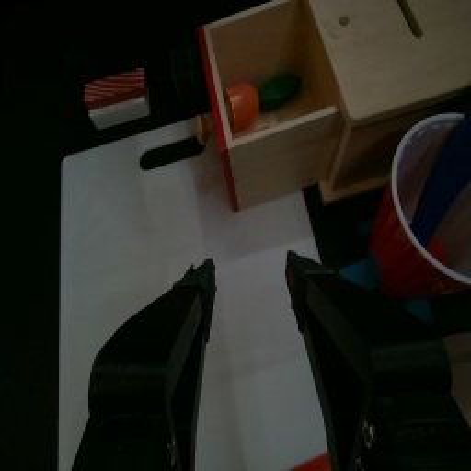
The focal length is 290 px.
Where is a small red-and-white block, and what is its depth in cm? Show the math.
Position in the image: (120, 98)
Edge pixels: (86, 108), (146, 90)
Apparent span = √((146 - 86)² + (108 - 90)²) = 63 px
Actual span ≈ 7.6 cm
Distance = focal length × actual span / apparent span = 290 × 7.6 / 63 = 35.0 cm
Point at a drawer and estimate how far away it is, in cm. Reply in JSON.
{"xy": [291, 148], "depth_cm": 26.0}
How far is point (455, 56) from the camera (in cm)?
22.8
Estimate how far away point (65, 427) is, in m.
0.273
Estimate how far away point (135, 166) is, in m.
0.352
